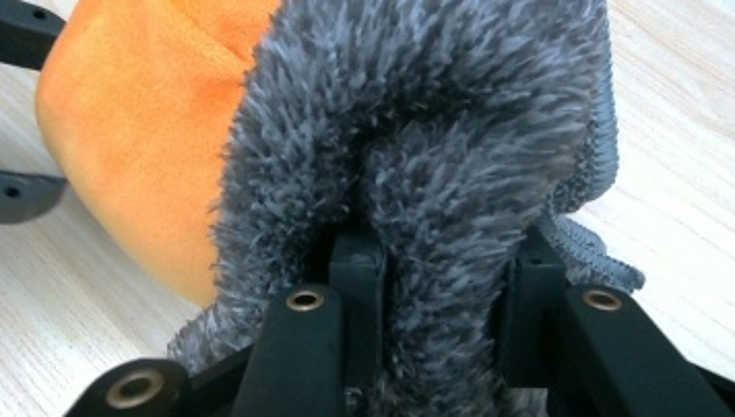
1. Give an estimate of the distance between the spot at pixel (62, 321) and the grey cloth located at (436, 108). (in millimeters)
166 mm
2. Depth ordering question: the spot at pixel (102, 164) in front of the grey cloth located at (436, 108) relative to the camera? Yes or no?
No
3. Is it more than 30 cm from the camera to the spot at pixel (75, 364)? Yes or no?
No
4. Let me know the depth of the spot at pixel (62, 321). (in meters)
0.169 m
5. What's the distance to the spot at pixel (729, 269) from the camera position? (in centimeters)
17.5 cm
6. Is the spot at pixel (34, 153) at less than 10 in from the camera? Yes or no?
Yes
